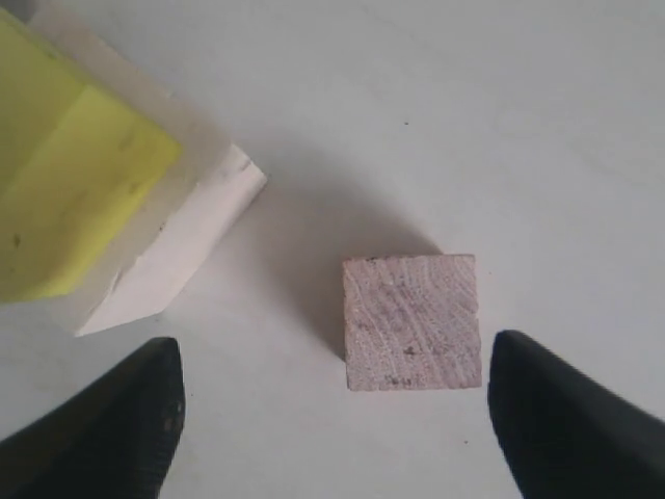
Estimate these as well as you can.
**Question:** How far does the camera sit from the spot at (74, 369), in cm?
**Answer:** Around 24.2 cm.

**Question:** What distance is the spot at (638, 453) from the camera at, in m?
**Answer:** Around 0.070 m.

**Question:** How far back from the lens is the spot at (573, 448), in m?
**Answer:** Around 0.085 m.

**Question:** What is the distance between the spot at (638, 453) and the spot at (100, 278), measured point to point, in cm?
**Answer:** Around 15.0 cm.

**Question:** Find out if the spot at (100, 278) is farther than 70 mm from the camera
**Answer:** Yes.

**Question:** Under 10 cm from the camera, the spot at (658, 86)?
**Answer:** No.

